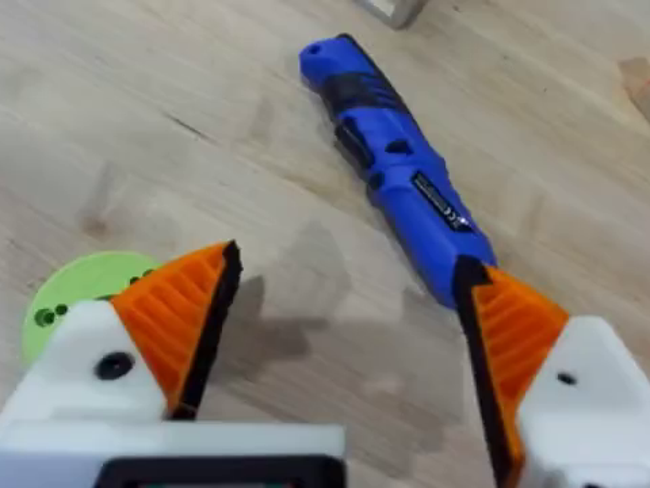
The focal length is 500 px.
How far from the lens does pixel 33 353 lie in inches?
10.44

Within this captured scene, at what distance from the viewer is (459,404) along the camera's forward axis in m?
0.323

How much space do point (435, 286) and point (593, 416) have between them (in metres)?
0.184

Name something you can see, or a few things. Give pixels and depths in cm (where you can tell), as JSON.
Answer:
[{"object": "screwdriver", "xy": [397, 171], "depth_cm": 30.3}, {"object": "green disc", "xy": [73, 293]}]

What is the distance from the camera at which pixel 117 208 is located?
12.04 inches

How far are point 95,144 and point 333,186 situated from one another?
15.2cm

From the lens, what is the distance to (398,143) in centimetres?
30.7

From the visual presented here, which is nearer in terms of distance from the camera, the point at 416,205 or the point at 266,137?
the point at 416,205

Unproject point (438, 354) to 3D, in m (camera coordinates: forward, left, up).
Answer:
(0.327, -0.075, -0.073)

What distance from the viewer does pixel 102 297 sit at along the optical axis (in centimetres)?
26.4

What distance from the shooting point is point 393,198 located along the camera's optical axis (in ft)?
1.001

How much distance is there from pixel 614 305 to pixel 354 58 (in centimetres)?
25.7

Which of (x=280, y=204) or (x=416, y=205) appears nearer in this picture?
(x=416, y=205)

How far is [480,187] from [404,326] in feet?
0.381

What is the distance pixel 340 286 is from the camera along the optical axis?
323 millimetres

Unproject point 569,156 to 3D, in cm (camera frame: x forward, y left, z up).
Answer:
(37.6, -18.8, 6.7)

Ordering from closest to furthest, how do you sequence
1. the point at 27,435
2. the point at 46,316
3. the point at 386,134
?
the point at 27,435 → the point at 46,316 → the point at 386,134

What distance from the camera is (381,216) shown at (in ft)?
1.107
